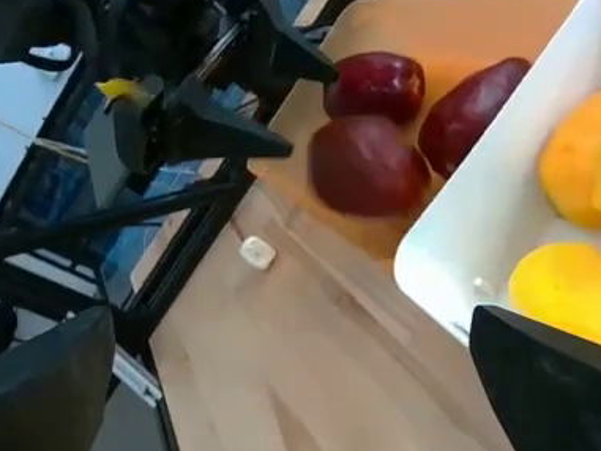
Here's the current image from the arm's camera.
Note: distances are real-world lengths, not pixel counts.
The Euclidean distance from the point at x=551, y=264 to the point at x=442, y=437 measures 121 millimetres.
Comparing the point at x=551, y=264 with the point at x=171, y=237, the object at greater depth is the point at x=171, y=237.
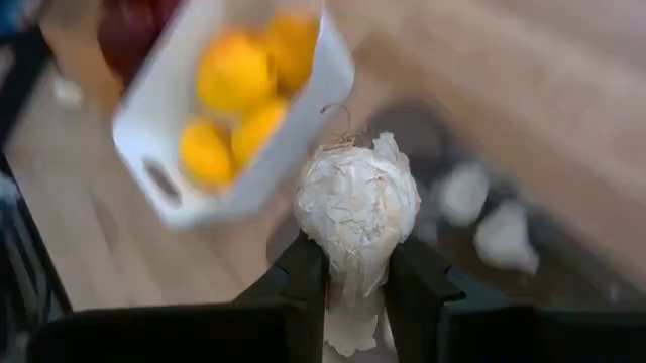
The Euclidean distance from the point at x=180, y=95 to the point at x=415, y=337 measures 317 millimetres.
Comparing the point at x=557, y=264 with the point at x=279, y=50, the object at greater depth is the point at x=279, y=50.
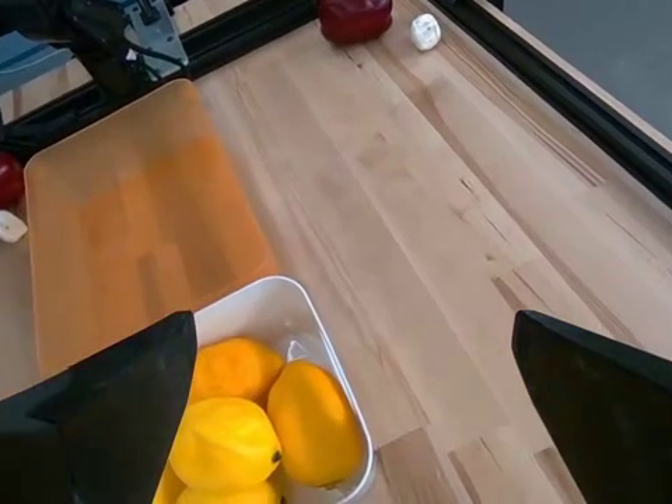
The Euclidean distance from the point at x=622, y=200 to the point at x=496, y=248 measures 102 millimetres.
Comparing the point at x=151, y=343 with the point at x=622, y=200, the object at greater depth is the point at x=622, y=200.
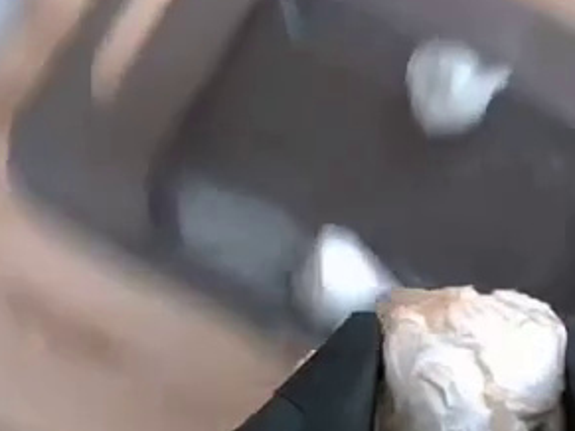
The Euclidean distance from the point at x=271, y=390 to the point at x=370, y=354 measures 174 millimetres.
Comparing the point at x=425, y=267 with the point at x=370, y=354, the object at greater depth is the point at x=425, y=267.
